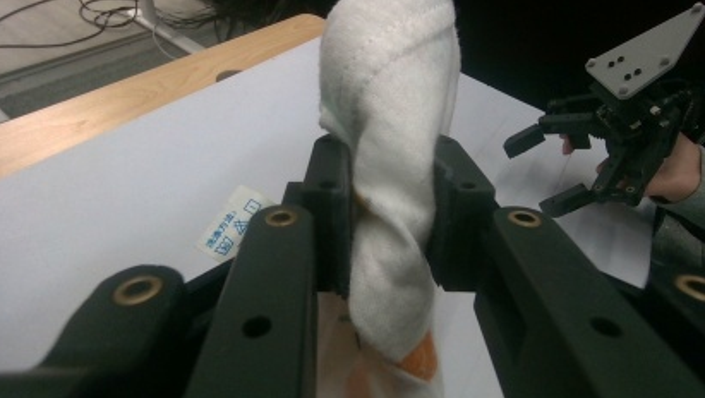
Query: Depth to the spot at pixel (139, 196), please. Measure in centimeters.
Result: I'd estimate 32.1 cm.
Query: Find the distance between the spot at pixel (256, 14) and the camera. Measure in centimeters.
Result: Around 209.5 cm.
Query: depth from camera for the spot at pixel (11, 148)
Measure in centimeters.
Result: Roughly 35.9 cm from the viewpoint.
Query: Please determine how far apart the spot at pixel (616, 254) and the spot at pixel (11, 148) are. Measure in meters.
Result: Roughly 0.603 m in a straight line.
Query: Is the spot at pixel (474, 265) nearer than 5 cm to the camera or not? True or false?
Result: False.
